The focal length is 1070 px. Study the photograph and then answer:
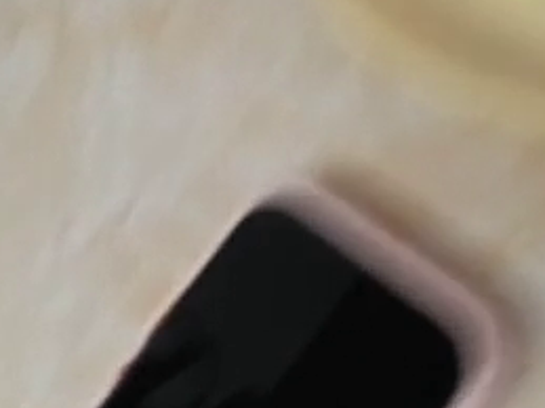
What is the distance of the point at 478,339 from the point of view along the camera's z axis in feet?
0.685

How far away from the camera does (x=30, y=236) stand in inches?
11.49

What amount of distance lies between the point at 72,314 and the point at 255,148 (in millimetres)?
64

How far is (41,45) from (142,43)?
0.040m

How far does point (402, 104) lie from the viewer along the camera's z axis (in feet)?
0.815

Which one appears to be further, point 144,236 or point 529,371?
point 144,236

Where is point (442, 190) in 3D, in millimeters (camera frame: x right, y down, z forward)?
(37, -3, 235)

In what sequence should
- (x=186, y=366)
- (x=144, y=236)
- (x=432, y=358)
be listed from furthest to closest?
1. (x=144, y=236)
2. (x=186, y=366)
3. (x=432, y=358)

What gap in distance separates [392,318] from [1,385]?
117mm

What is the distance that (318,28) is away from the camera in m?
0.268

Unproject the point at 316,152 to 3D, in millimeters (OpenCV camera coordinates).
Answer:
(10, -12, 255)

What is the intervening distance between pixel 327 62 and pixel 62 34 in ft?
0.308

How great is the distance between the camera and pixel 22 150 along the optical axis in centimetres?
30.6

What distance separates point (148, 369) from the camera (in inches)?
9.53

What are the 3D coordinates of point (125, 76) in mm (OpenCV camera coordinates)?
(-41, -35, 296)

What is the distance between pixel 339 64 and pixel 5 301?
0.364ft

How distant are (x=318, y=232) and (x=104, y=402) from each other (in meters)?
0.064

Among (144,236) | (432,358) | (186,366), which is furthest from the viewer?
(144,236)

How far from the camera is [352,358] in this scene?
216 mm

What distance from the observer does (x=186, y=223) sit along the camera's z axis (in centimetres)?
26.6

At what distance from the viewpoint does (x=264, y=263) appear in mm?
237
